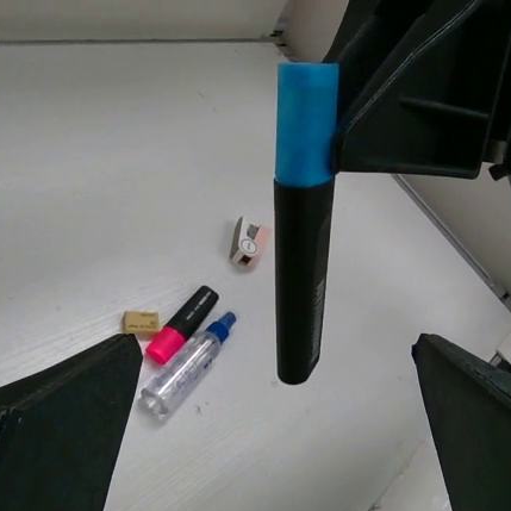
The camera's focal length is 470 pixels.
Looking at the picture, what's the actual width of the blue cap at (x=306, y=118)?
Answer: 16 mm.
